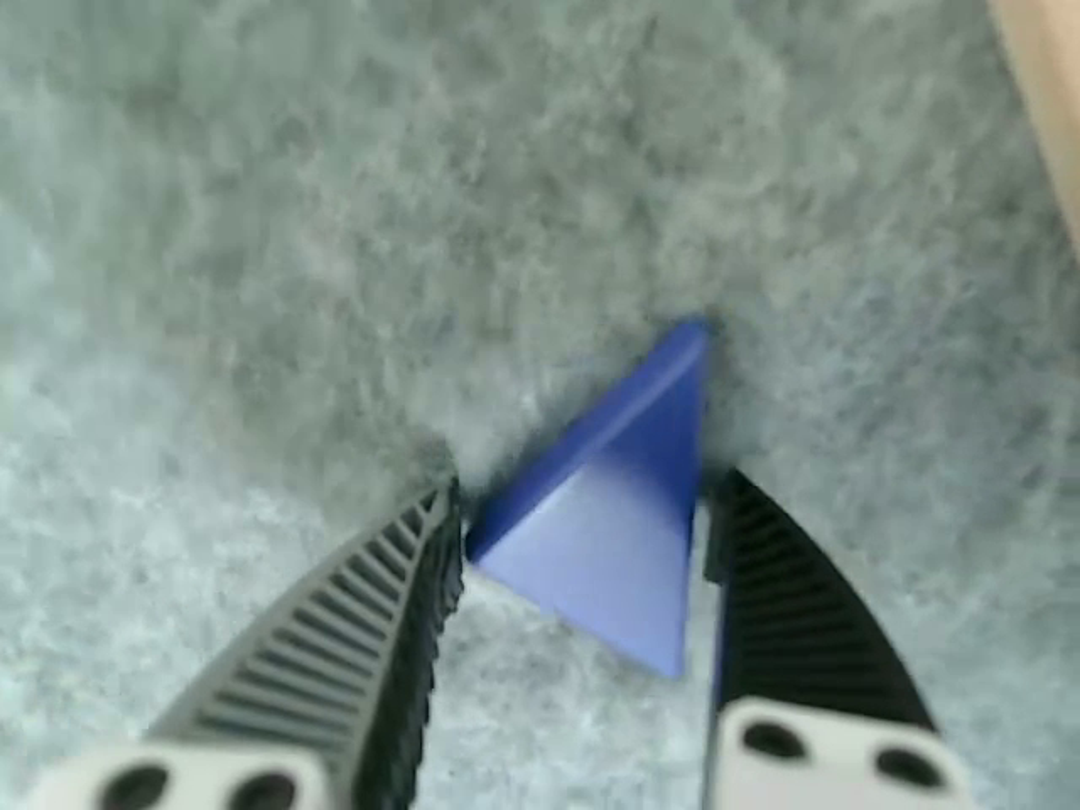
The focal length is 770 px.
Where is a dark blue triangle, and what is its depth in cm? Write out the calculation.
Pixel: (606, 523)
Opposite edges: (512, 483), (697, 499)
Size in pixels = √((697 - 512)² + (499 - 483)²) = 186 px
Real size ≈ 3.2 cm
Distance = focal length × real size / size in pixels = 770 × 3.2 / 186 = 13.2 cm
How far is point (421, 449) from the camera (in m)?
0.136
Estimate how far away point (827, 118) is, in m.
0.113
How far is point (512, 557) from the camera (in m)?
0.128
